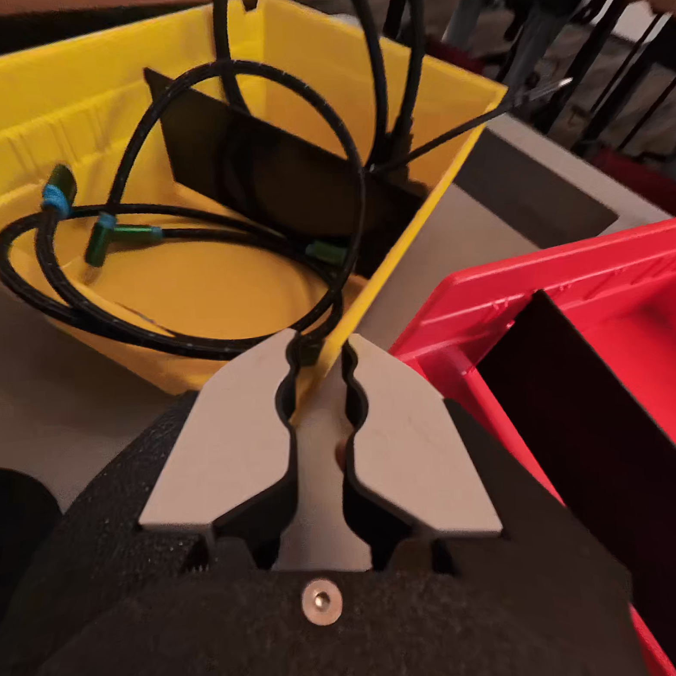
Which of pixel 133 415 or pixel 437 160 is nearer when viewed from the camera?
pixel 133 415

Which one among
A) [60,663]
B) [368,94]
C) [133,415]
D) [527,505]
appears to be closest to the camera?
[60,663]

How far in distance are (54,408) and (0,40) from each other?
0.449 meters

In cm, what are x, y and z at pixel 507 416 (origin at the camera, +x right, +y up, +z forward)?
(10.9, -5.2, 22.8)

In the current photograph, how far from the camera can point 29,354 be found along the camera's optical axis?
0.201m

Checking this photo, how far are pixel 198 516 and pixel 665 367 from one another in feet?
1.182

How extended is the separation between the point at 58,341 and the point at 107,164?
0.380ft

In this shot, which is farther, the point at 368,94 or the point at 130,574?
the point at 368,94

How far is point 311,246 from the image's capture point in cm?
24.6

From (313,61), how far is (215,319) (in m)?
0.222

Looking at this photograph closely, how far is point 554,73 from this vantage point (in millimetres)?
2770

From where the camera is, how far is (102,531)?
0.057 m

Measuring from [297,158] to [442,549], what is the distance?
223mm

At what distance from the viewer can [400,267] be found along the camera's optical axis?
0.297 metres

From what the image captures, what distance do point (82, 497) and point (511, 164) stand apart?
0.495 metres

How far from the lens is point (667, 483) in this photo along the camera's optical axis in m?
0.151

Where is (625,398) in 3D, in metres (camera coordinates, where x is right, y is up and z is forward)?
(0.128, -0.028, 0.161)

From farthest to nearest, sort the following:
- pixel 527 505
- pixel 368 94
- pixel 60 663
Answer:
pixel 368 94 → pixel 527 505 → pixel 60 663

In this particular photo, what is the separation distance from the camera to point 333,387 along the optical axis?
22.6cm

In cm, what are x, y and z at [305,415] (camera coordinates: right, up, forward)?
(-2.1, -4.9, 21.1)

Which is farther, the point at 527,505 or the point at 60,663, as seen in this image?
the point at 527,505

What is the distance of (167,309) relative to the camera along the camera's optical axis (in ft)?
0.721

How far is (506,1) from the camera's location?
191.8cm
